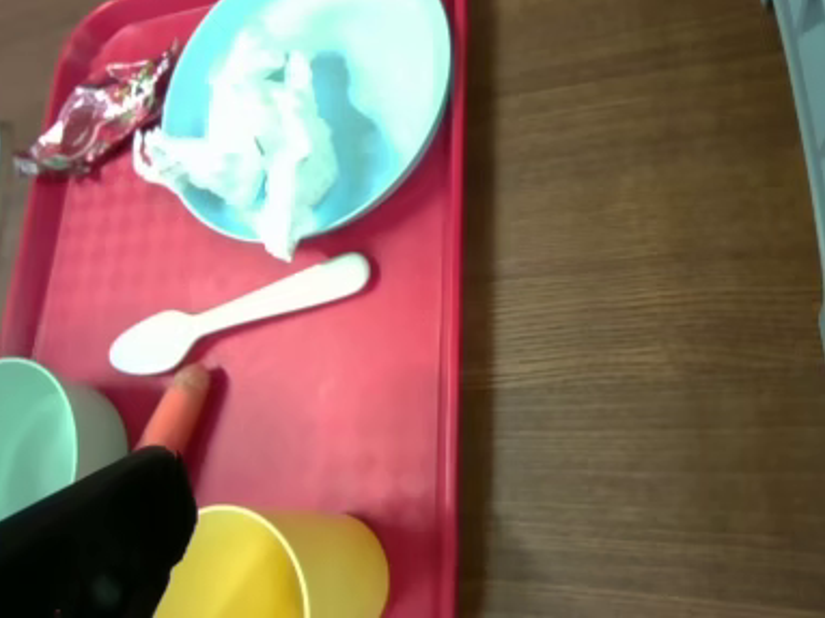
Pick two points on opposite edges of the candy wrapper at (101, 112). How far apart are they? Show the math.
Real size: about 12.4 cm
Endpoints: (25, 174), (175, 55)
Size in the image = sqrt((175 - 25)^2 + (174 - 55)^2) = 191 px
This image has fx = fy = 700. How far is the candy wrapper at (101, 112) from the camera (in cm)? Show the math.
Depth = focal length * real size / size in the image = 700 * 12.4 / 191 = 45.4 cm
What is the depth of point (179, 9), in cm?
46.5
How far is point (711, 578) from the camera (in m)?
0.277
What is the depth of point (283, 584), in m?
0.305
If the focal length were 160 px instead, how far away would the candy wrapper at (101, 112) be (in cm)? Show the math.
Depth = focal length * real size / size in the image = 160 * 12.4 / 191 = 10.4 cm
